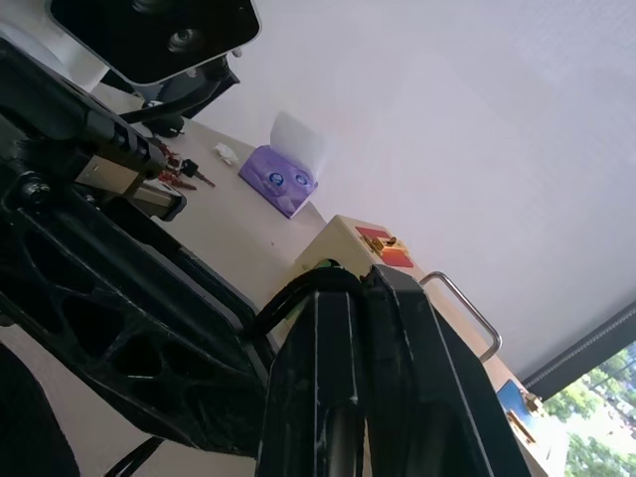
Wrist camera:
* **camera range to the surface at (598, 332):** 80.9 centimeters
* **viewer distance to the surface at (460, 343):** 6.8 centimeters
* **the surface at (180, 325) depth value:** 7.6 centimeters
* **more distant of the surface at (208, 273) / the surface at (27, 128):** The surface at (208, 273)
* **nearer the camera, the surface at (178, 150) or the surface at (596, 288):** The surface at (178, 150)
